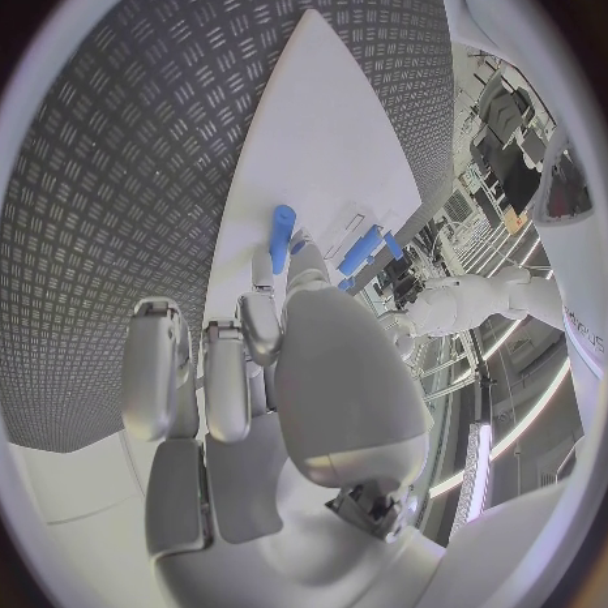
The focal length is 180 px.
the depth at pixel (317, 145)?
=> It's 8.6 cm away.
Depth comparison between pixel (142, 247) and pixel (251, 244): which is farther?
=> Pixel (251, 244) is the more distant one.
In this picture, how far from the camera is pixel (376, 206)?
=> Maybe 19.4 cm.
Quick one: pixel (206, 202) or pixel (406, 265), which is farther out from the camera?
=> Pixel (406, 265) is farther.
